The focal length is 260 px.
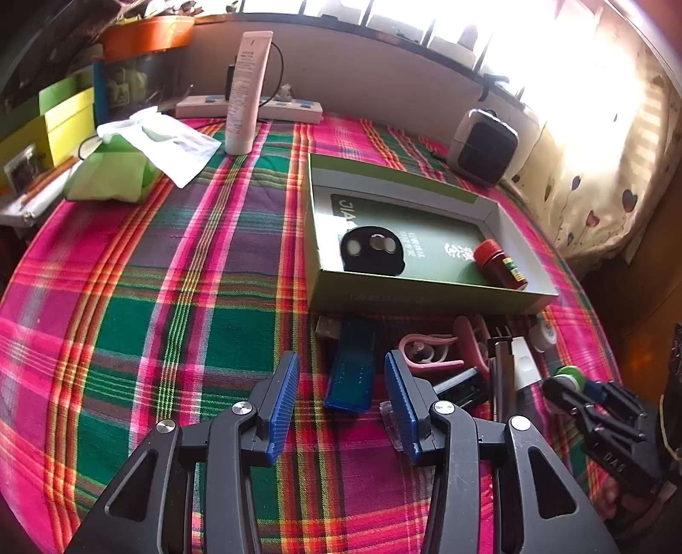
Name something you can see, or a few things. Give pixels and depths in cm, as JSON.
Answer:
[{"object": "power strip", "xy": [291, 111], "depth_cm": 35.3}, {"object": "red-capped bottle", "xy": [500, 265], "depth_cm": 20.5}, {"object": "black fob", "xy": [372, 252], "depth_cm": 17.4}, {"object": "plaid cloth", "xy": [179, 298], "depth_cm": 13.6}, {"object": "blue flat case", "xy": [353, 369], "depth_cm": 12.5}, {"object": "green box", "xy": [426, 294], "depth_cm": 15.5}]

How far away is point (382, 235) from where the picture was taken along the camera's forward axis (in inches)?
6.90

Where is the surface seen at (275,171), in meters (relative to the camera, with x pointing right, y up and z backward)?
(-0.066, 0.121, -0.243)

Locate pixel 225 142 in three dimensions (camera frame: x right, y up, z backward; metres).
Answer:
(-0.130, 0.167, -0.243)

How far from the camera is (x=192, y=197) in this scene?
0.634ft

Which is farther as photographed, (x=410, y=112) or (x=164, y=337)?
(x=410, y=112)

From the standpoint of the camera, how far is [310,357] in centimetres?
13.9

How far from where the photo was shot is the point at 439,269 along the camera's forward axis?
0.696 feet

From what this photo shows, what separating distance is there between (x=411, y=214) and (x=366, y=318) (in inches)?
6.03

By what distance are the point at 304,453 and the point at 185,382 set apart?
0.07 m

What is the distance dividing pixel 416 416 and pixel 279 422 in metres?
0.04

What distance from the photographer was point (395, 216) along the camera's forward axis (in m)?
0.24

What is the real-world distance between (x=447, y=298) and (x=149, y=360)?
0.600 ft

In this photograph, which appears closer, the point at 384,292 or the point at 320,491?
the point at 320,491

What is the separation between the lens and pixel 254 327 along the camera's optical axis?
5.52 inches

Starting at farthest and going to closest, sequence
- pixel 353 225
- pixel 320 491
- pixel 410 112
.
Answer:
pixel 410 112
pixel 353 225
pixel 320 491

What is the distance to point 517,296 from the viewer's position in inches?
7.01

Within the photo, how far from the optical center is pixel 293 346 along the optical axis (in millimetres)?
140
